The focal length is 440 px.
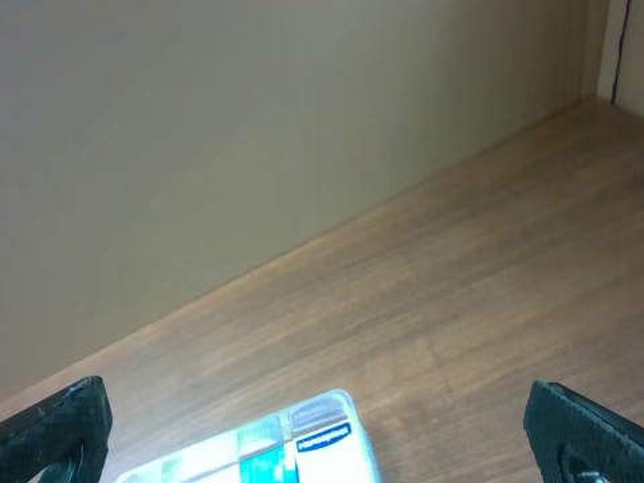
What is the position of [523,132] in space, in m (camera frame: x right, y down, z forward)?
(0.371, -0.200, 0.787)

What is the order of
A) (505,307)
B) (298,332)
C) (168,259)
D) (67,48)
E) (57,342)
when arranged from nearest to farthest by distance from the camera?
(67,48), (505,307), (298,332), (168,259), (57,342)

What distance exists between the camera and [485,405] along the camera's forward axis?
511mm

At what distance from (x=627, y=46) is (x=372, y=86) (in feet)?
1.338

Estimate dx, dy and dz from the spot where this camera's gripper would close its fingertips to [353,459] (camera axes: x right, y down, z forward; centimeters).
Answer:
(3.5, 21.2, 39.6)

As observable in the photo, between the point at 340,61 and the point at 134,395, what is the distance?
0.637 metres

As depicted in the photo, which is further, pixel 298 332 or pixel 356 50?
pixel 298 332

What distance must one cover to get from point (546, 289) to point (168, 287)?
624 mm

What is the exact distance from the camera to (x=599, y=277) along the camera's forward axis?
55.7cm

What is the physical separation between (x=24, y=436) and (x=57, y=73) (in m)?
0.574

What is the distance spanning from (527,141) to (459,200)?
172 millimetres

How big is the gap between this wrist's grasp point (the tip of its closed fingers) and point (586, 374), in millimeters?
510

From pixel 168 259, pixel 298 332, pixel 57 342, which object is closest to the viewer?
pixel 298 332

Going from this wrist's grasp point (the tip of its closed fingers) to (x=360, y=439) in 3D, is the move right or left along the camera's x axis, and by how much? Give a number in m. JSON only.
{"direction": "right", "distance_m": 0.043}

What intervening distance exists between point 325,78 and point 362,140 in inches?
4.96

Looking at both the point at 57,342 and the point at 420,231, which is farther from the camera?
the point at 57,342

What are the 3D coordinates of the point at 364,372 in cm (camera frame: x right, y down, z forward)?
(5.9, 18.1, 60.3)

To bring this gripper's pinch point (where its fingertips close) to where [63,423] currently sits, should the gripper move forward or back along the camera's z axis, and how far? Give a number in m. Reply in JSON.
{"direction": "back", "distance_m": 0.017}

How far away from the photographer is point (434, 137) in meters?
0.745

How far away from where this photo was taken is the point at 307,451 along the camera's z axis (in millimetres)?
516

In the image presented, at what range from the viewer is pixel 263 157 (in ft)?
2.225

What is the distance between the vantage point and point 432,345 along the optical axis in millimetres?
589

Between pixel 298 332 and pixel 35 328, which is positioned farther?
pixel 35 328

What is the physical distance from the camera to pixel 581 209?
0.632m

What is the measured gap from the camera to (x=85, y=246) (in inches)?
27.29

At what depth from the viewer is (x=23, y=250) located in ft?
2.185

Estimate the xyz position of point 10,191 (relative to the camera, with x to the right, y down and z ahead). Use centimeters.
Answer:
(-42.8, -6.9, 60.0)
